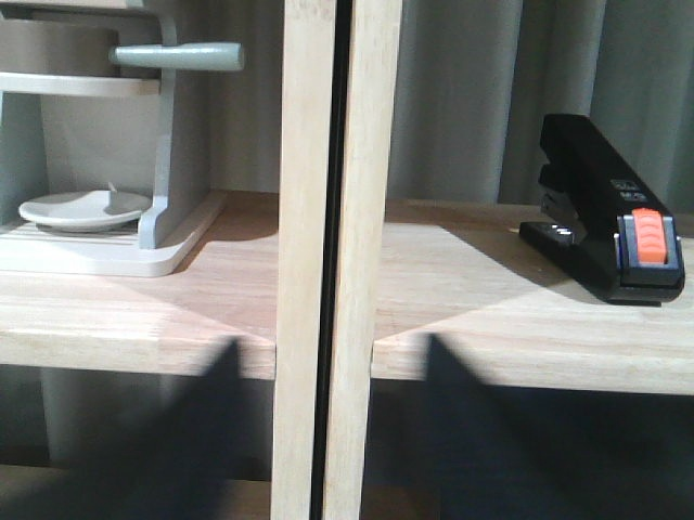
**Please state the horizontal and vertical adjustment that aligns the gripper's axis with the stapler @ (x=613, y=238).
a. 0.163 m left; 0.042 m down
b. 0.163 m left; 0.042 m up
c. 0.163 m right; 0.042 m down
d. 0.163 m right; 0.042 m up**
c. 0.163 m right; 0.042 m down

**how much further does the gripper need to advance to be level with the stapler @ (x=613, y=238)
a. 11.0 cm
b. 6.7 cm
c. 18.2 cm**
c. 18.2 cm

